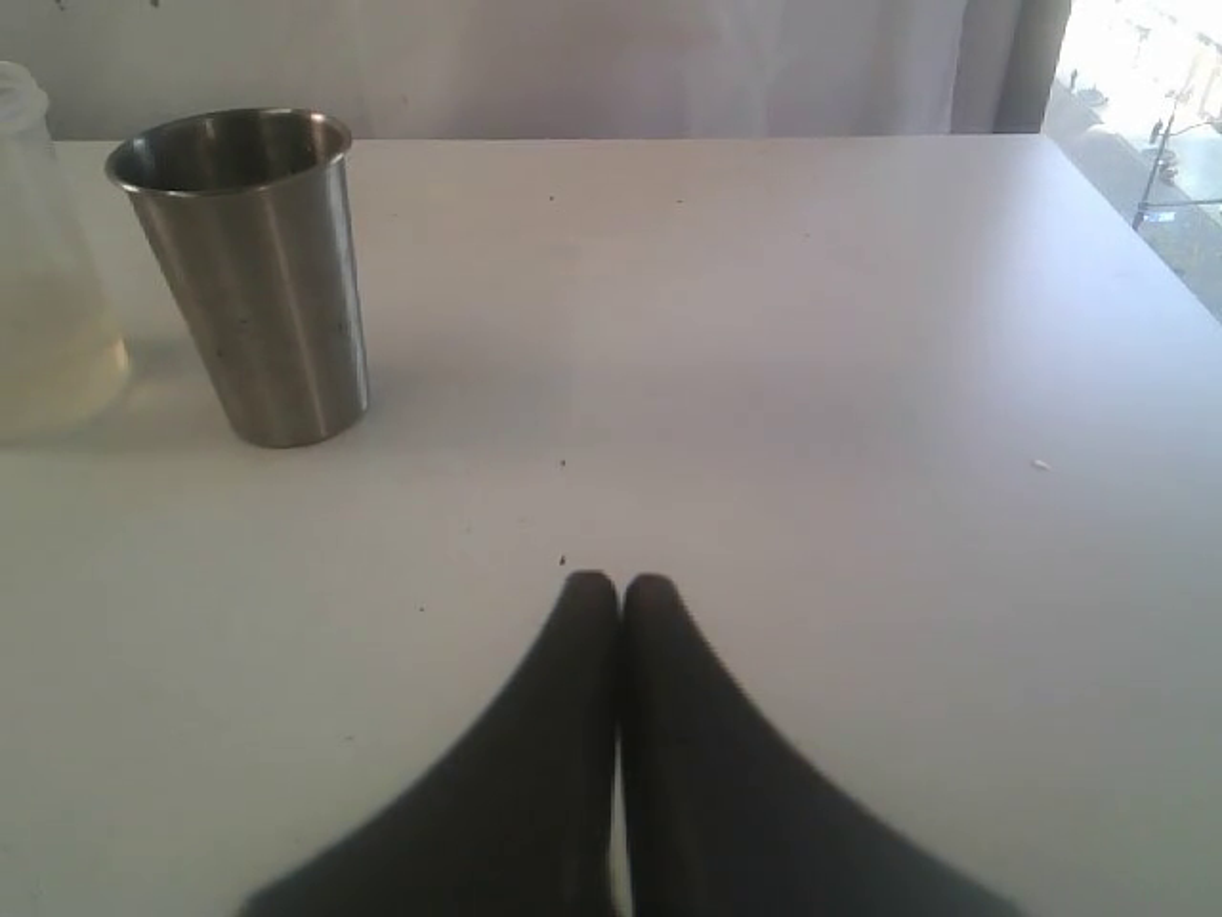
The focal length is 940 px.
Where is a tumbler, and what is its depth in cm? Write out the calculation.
Location: (249, 277)
Edge pixels: (207, 112), (359, 419)
Apparent span = √((359 − 207)² + (419 − 112)²) = 343 px
True span ≈ 14.0 cm
Depth = focal length × true span / apparent span = 940 × 14.0 / 343 = 38.4 cm
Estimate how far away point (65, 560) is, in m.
0.36
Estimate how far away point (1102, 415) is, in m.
0.42
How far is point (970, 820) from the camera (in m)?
0.26
